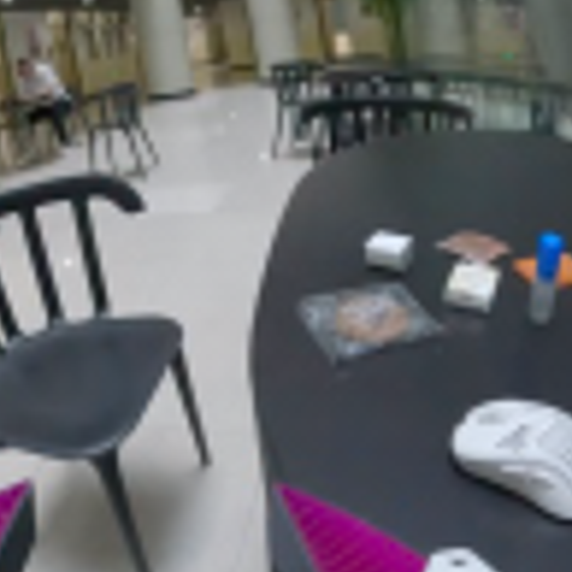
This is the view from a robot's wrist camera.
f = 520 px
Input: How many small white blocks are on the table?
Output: two
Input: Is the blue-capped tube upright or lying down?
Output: upright
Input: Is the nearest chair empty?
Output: yes
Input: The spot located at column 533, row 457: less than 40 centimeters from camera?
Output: yes
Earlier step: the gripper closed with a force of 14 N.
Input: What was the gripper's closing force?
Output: 14 N
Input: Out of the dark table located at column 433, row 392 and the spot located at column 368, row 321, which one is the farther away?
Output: the spot located at column 368, row 321
